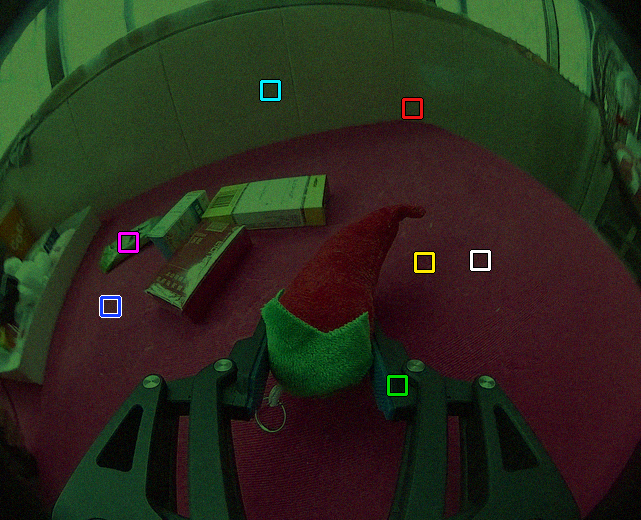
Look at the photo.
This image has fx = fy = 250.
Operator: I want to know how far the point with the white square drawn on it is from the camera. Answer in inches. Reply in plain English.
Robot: The depth is 6.3 inches.
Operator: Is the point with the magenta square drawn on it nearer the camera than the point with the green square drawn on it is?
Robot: No
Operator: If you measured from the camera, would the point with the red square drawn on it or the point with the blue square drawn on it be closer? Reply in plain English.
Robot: The point with the blue square drawn on it, it seems.
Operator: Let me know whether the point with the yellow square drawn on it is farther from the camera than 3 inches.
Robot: Yes
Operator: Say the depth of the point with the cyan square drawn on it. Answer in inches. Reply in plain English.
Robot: It's roughly 12.6 inches from the lens.
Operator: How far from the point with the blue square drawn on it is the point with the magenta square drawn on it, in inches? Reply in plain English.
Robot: Approximately 3.3 inches.
